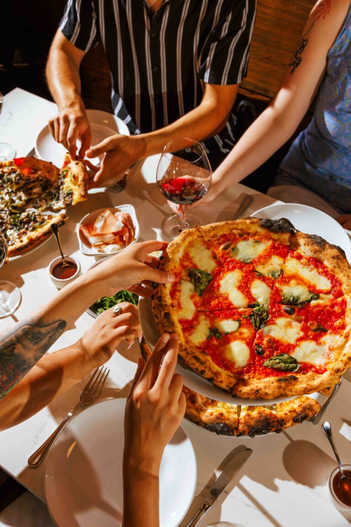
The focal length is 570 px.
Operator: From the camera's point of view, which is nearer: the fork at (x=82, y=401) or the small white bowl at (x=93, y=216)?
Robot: I'd say the fork.
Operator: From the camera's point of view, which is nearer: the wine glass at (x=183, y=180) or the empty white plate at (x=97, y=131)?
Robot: I'd say the wine glass.
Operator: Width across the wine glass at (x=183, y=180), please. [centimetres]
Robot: It's about 9.6 centimetres across.
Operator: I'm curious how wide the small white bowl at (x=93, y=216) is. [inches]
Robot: Something like 4.7 inches.
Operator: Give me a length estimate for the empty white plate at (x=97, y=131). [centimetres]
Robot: 20.7 centimetres.
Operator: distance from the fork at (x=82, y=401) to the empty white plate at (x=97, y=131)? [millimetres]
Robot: About 642 millimetres apart.
